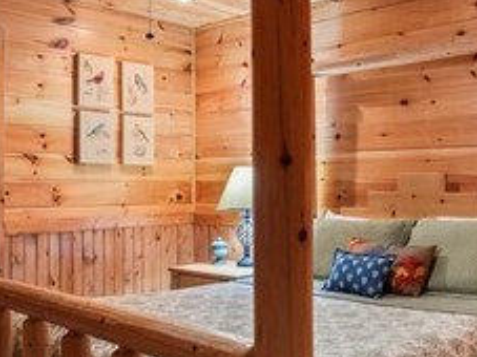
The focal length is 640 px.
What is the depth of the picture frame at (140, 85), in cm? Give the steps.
Endpoints: (138, 62), (137, 115)
True size: about 37.2 cm
Size in pixels = sqrt((138 - 137)^2 + (115 - 62)^2) = 53 px
Distance = focal length * true size / size in pixels = 640 * 37.2 / 53 = 449.2 cm
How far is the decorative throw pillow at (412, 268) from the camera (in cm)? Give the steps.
Endpoints: (412, 246), (412, 296)
True size: about 22.4 cm
Size in pixels = 296 - 246 = 50 px
Distance = focal length * true size / size in pixels = 640 * 22.4 / 50 = 286.7 cm
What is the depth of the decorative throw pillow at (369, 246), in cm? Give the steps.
Endpoints: (346, 245), (386, 245)
True size: about 18.6 cm
Size in pixels = 386 - 346 = 40 px
Distance = focal length * true size / size in pixels = 640 * 18.6 / 40 = 297.6 cm
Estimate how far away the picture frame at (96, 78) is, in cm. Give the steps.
Endpoints: (95, 54), (95, 110)
True size: about 37.5 cm
Size in pixels = 110 - 54 = 56 px
Distance = focal length * true size / size in pixels = 640 * 37.5 / 56 = 428.6 cm
